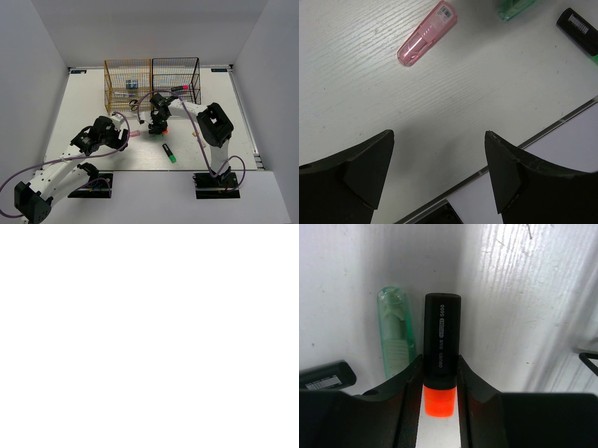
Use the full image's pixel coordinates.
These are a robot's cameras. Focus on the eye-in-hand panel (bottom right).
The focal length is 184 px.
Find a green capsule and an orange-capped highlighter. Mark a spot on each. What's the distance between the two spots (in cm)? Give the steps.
Green capsule: pixel (394, 331), depth ≈ 13.1 cm
Orange-capped highlighter: pixel (441, 331), depth ≈ 12.6 cm
Gap across the image ≈ 3.4 cm
Depth gap = 13.1 - 12.6 = 0.5 cm
Distance = sqrt(gap across the image^2 + depth gap^2) = sqrt(3.4^2 + 0.5^2) = 3.4 cm
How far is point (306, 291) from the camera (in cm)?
13.5
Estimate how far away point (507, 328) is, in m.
0.134
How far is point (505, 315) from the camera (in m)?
0.130
